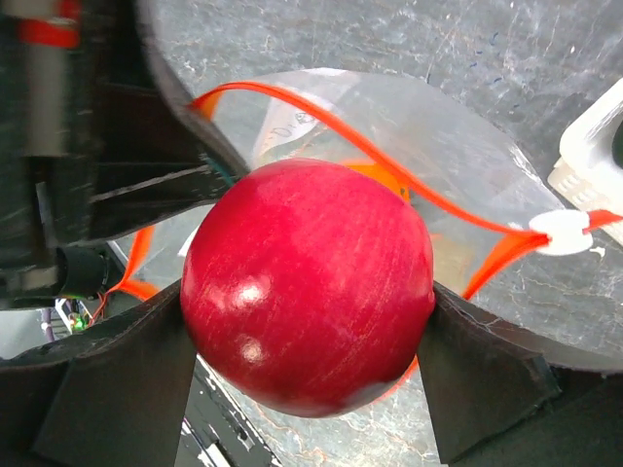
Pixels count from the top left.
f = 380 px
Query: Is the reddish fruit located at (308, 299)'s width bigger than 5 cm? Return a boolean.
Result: true
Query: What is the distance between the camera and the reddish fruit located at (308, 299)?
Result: approx. 9.3 cm
